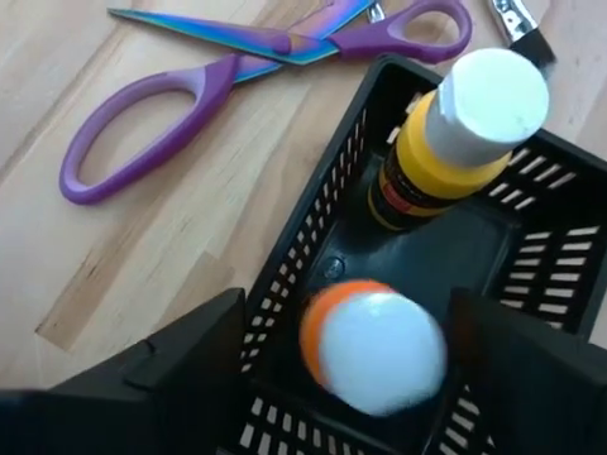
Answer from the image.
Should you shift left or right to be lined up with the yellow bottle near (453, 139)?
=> right
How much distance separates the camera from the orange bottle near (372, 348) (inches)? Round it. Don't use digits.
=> three inches
